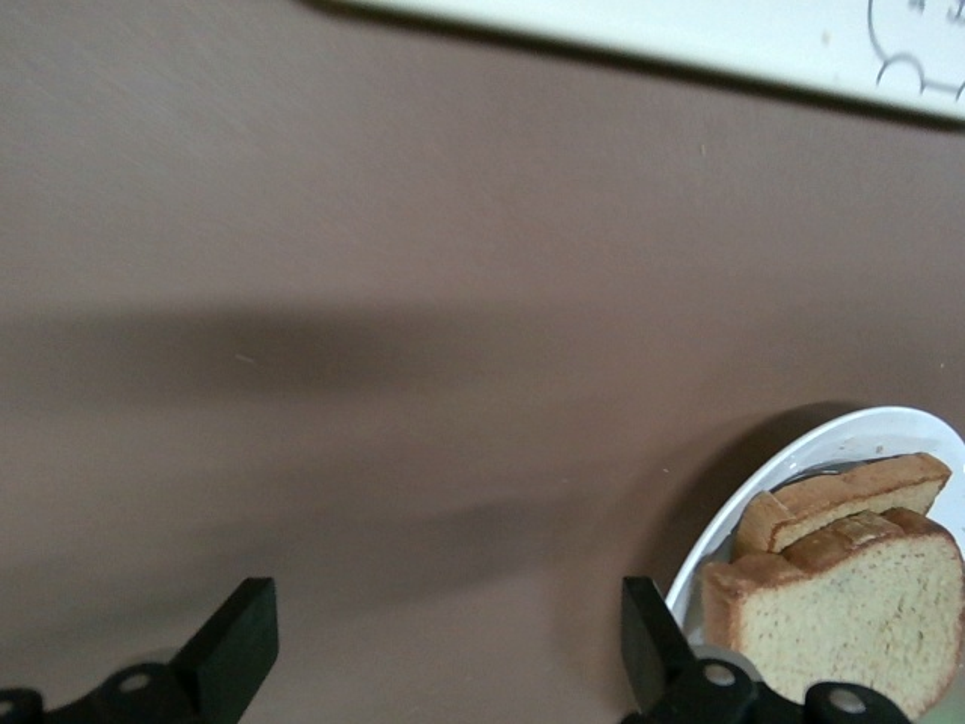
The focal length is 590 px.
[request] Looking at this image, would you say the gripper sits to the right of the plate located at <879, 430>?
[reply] nope
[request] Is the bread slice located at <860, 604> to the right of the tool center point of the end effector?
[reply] yep
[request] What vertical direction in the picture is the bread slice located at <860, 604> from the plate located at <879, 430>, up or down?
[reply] down
